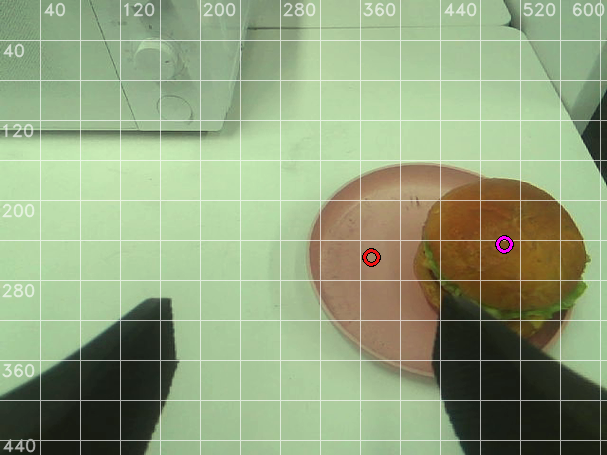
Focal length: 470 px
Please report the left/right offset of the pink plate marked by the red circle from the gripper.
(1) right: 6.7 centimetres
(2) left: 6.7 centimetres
(1) right: 6.7 centimetres

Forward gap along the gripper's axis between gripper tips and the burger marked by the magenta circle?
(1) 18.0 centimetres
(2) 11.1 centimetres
(1) 18.0 centimetres

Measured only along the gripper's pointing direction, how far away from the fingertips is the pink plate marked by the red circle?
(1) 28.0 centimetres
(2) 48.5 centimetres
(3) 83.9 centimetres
(1) 28.0 centimetres

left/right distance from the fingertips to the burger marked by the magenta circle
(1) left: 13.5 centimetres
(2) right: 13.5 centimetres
(2) right: 13.5 centimetres

